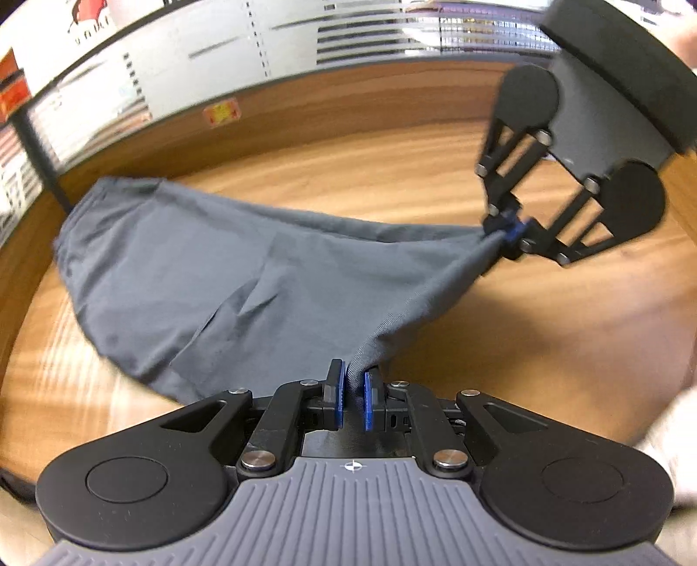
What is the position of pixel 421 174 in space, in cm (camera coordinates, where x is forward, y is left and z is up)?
(43.2, -9.0, 15.9)

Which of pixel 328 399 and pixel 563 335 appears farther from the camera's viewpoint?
pixel 563 335

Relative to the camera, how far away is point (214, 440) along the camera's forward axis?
0.215ft

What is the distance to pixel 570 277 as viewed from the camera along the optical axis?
0.950 ft

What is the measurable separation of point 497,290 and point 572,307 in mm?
80

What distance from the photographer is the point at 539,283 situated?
11.55 inches

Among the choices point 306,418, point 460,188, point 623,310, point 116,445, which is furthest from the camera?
point 460,188

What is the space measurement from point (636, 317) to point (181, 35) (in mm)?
825

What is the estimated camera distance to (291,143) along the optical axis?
58.4 cm

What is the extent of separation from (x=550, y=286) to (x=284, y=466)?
311 millimetres

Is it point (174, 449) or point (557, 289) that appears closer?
point (174, 449)

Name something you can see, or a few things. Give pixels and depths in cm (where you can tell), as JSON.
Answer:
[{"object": "striped glass partition", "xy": [304, 39]}, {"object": "wooden table", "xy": [392, 173], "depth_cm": 44.2}]

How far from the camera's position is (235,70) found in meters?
0.50

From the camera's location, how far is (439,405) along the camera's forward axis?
0.09 m

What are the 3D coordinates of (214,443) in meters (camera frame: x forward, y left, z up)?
(0.065, 0.033, -0.035)

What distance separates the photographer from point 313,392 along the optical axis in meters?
0.10

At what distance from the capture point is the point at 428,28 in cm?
45.7

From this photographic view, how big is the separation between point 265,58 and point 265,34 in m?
0.05
